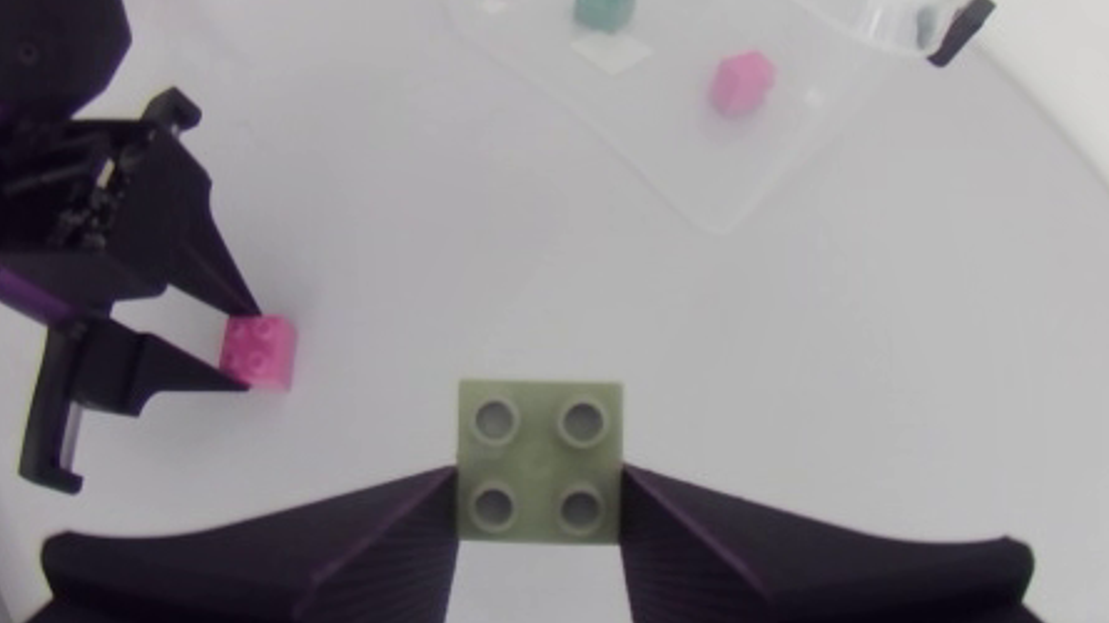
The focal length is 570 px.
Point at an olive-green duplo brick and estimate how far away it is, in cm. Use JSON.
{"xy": [542, 439], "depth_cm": 10.0}
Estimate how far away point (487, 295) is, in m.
0.27
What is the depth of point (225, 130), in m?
0.31
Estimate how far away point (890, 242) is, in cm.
29.0
